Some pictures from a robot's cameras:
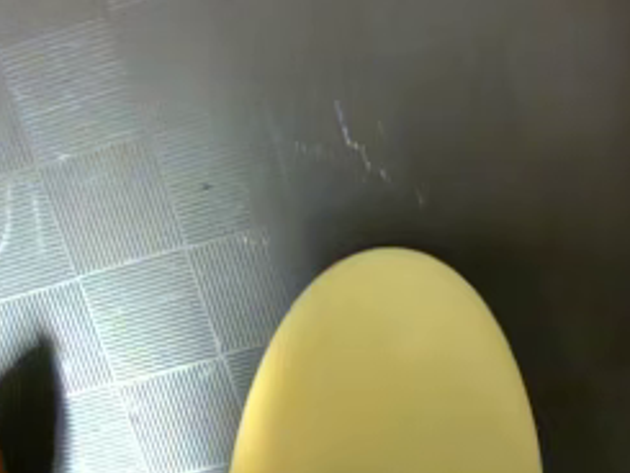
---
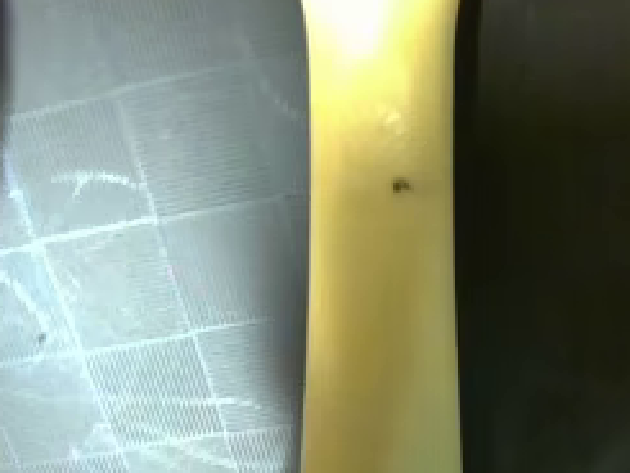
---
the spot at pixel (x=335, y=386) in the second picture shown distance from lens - 8.3 centimetres
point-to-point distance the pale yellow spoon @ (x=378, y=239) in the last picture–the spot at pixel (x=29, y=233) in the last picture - 3.6 centimetres
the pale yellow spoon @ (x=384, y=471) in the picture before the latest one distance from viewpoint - 8.2 centimetres
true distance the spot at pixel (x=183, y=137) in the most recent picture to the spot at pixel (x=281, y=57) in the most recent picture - 1.2 centimetres
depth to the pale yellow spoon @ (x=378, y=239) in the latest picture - 7.8 centimetres
